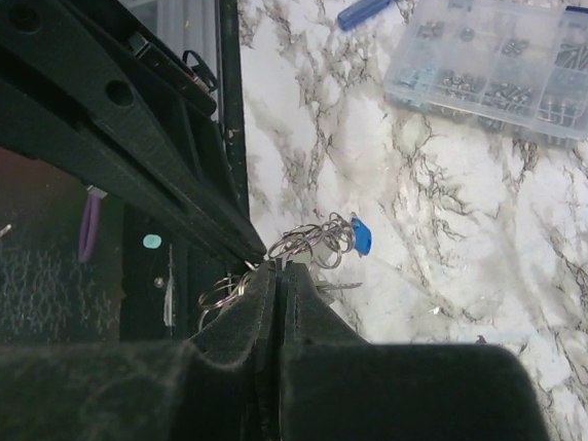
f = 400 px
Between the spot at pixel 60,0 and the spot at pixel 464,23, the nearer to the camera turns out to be the spot at pixel 60,0.
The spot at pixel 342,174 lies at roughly 17.4 inches from the camera.
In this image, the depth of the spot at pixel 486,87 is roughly 15.8 inches.
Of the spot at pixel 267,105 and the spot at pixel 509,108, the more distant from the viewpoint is the spot at pixel 267,105.
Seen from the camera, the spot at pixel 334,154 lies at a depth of 17.8 inches.
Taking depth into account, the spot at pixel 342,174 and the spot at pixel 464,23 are 9.0 inches apart.
